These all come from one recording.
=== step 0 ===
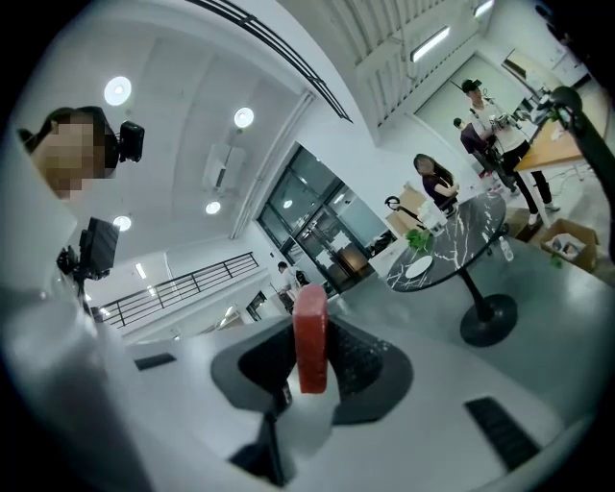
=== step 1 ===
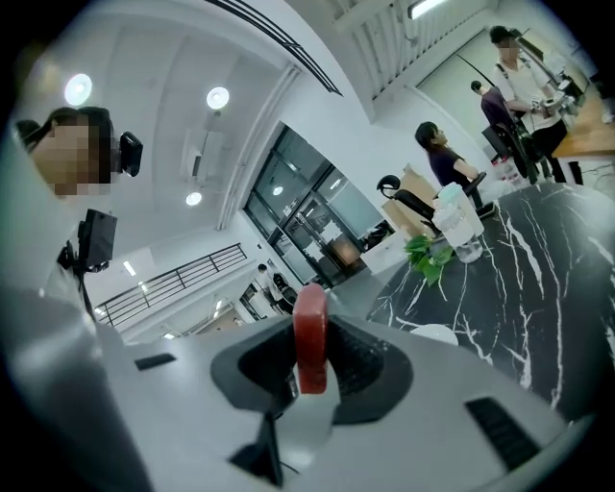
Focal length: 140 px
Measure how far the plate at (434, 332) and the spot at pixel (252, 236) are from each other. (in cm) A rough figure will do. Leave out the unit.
564
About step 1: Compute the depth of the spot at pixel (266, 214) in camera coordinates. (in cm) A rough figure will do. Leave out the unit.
508
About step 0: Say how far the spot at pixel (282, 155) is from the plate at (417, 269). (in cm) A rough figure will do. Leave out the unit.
493
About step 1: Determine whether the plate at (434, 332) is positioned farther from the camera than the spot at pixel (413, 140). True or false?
false
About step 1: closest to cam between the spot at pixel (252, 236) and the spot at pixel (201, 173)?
spot at pixel (201, 173)
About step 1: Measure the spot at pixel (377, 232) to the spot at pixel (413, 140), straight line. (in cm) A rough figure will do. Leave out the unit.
193
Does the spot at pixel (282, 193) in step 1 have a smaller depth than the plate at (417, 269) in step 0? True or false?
false
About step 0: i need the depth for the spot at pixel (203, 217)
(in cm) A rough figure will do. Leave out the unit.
537
